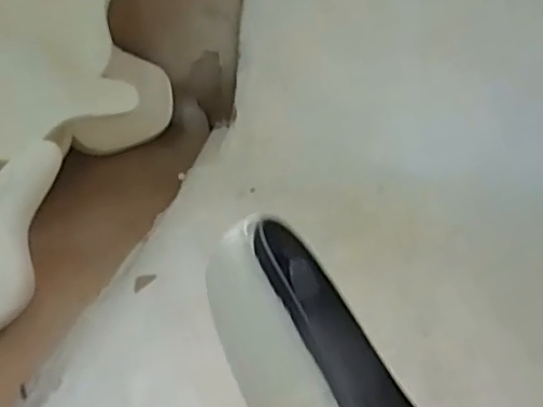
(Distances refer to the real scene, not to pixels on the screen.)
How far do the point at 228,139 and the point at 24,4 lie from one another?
34.3cm

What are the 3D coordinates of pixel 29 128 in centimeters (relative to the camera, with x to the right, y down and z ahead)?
(-32.0, -9.9, 87.5)

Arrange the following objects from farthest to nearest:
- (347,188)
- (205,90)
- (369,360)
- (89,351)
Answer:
(205,90) > (347,188) > (89,351) > (369,360)

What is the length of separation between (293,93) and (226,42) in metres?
0.183

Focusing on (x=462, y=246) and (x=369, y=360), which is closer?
(x=369, y=360)

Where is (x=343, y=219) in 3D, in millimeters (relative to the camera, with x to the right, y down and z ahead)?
(89, 19, 853)

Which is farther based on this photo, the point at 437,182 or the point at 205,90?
the point at 205,90

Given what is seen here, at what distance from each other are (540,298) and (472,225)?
104 millimetres

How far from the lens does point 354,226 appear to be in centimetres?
84.6

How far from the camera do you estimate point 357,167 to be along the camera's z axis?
84.0 centimetres

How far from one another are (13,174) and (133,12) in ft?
1.149

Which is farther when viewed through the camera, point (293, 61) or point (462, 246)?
point (293, 61)

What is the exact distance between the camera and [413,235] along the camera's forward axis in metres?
0.806

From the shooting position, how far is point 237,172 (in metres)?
0.921

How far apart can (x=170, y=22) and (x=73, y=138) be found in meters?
0.233

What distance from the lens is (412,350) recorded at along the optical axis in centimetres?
76.5

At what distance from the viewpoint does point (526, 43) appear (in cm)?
82.0

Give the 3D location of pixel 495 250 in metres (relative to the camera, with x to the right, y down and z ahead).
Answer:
(0.250, 0.052, 0.776)

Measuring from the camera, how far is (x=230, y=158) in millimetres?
935

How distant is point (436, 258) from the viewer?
790 millimetres

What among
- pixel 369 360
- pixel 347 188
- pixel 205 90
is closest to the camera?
pixel 369 360

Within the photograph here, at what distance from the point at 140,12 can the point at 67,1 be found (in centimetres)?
14.0

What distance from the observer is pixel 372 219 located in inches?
32.85
